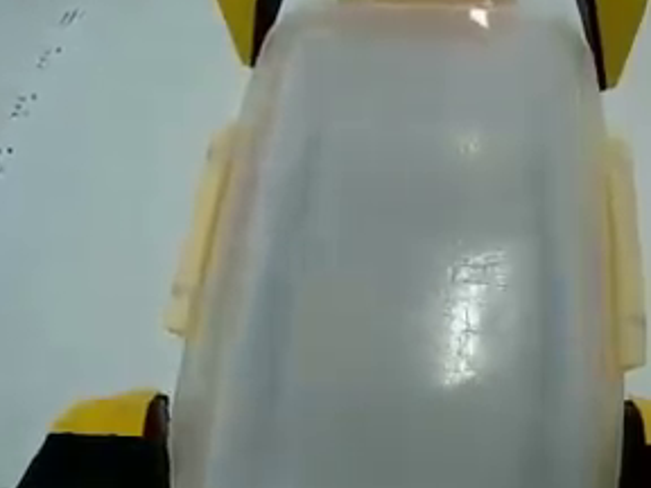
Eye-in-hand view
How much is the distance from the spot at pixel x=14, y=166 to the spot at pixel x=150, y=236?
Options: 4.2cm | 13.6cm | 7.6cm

13.6cm

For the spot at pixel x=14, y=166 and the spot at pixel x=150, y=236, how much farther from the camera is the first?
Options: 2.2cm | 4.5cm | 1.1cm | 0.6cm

4.5cm

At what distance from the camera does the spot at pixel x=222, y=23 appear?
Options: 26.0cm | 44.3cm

26.0cm

